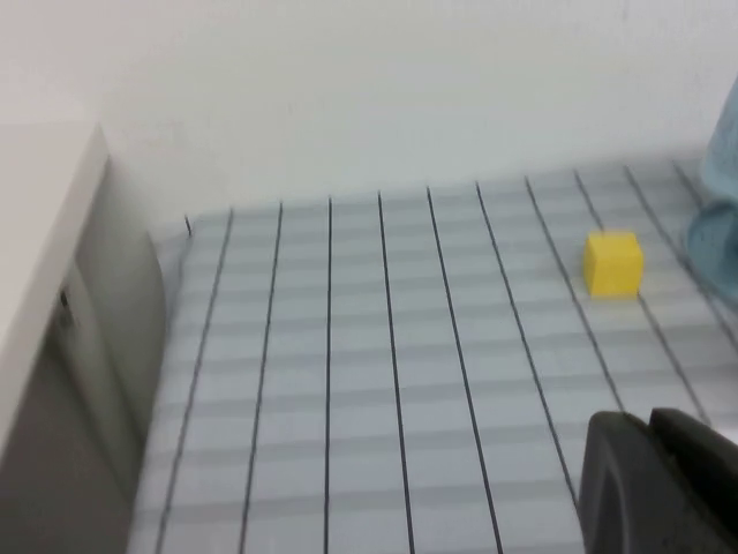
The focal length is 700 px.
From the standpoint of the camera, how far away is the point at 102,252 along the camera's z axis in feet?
2.643

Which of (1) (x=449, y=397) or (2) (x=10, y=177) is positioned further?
(2) (x=10, y=177)

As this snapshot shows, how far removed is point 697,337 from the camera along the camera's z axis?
1.847ft

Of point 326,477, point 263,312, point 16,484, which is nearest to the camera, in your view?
point 326,477

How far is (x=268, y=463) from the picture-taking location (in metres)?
0.488

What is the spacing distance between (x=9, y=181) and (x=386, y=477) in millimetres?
421

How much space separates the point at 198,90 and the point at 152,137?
0.073 metres

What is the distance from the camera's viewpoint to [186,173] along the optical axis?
2.461 ft

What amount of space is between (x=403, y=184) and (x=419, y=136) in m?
0.058

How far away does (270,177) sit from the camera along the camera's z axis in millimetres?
758

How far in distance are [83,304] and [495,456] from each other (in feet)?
1.675

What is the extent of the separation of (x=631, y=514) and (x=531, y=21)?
669mm

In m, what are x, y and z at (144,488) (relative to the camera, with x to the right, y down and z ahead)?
(-0.154, 0.139, 0.480)

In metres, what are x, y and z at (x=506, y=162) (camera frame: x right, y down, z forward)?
(0.148, -0.134, 0.772)

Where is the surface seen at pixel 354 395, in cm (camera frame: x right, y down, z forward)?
(-1.3, 8.5, 53.5)

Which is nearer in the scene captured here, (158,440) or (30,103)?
(158,440)

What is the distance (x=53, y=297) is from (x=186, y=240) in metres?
0.257

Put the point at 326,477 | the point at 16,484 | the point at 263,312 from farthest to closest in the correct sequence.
the point at 16,484, the point at 263,312, the point at 326,477

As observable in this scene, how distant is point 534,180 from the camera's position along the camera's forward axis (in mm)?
783

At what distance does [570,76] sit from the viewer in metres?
0.718

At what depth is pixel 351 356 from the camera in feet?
1.869

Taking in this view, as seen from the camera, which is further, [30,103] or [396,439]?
[30,103]

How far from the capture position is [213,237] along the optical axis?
0.729m
